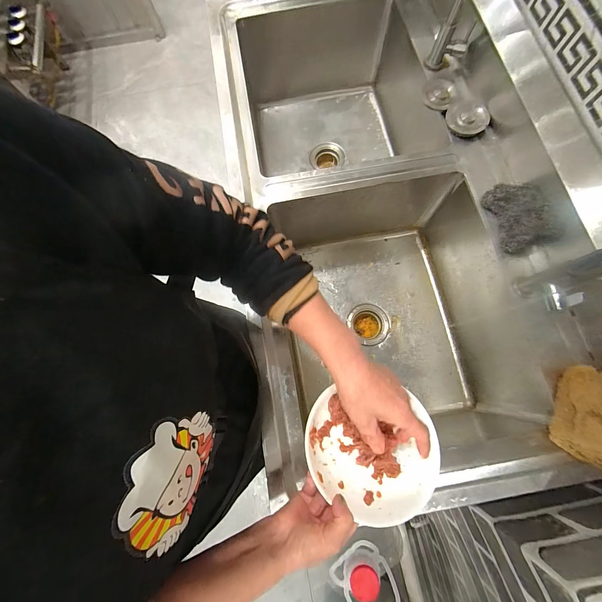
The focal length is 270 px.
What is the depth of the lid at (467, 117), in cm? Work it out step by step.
Opposite edges: (444, 119), (491, 119)
Actual span ≈ 9.7 cm
Apparent span = 491 - 444 = 47 px
Depth = focal length * actual span / apparent span = 270 * 9.7 / 47 = 55.7 cm
